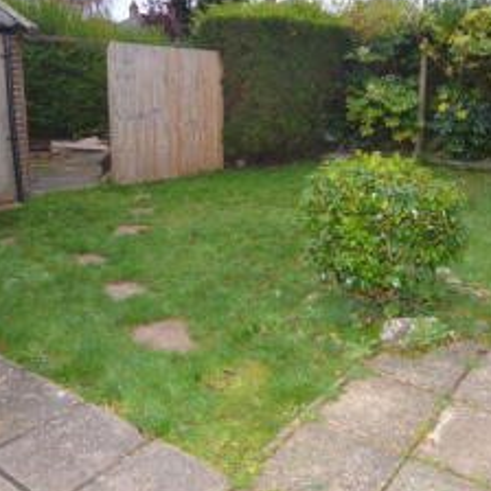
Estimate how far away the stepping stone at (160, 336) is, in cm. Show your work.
Edge pixels: (131, 336), (191, 336)
Real size: about 30.7 cm
Apparent size = 191 - 131 = 60 px
Focal length: about 520 px
Distance = focal length * real size / apparent size = 520 * 30.7 / 60 = 266.1 cm
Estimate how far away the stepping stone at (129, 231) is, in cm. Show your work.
Edge pixels: (113, 230), (148, 229)
Real size: about 31.7 cm
Apparent size = sqrt((148 - 113)^2 + (230 - 229)^2) = 35 px
Distance = focal length * real size / apparent size = 520 * 31.7 / 35 = 471.0 cm
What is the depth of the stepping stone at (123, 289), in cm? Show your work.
Edge pixels: (104, 291), (147, 290)
Real size: about 27.4 cm
Apparent size = sqrt((147 - 104)^2 + (291 - 290)^2) = 43 px
Distance = focal length * real size / apparent size = 520 * 27.4 / 43 = 331.3 cm
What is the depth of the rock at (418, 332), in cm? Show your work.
Edge pixels: (378, 335), (448, 331)
Real size: about 36.1 cm
Apparent size = sqrt((448 - 378)^2 + (335 - 331)^2) = 70 px
Distance = focal length * real size / apparent size = 520 * 36.1 / 70 = 268.2 cm
